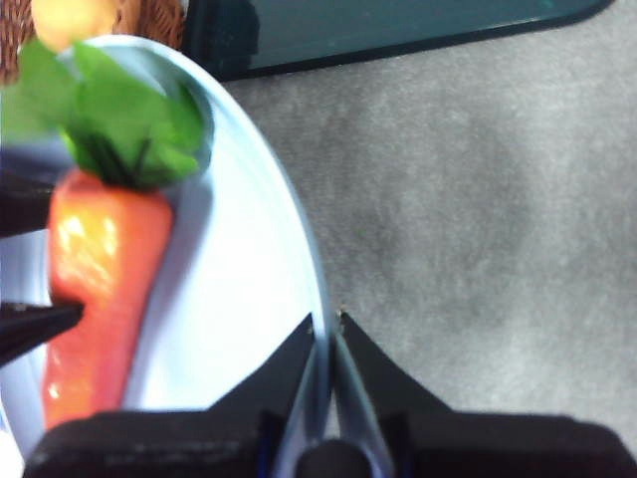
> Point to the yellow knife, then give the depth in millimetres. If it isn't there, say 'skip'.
skip
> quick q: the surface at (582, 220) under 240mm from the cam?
Yes
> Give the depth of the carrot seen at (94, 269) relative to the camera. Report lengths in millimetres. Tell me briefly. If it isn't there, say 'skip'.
162mm.
